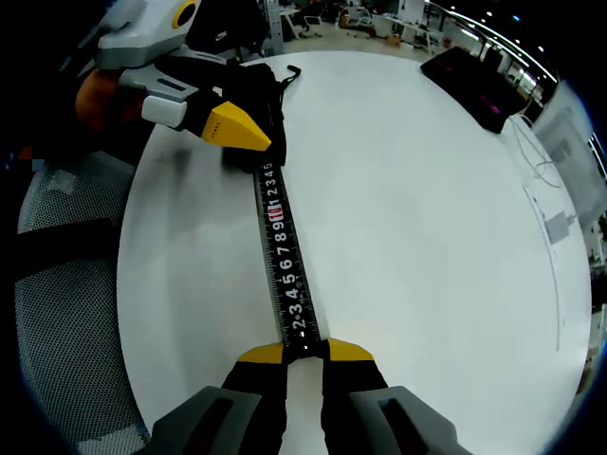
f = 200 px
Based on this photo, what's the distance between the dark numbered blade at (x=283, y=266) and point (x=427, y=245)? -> 116 mm
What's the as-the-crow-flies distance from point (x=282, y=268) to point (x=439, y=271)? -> 124 mm
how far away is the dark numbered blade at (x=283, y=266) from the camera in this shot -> 124 mm
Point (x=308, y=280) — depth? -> 141 mm
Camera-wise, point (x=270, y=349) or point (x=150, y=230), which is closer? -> point (x=270, y=349)
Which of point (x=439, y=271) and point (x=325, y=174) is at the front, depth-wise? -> point (x=439, y=271)
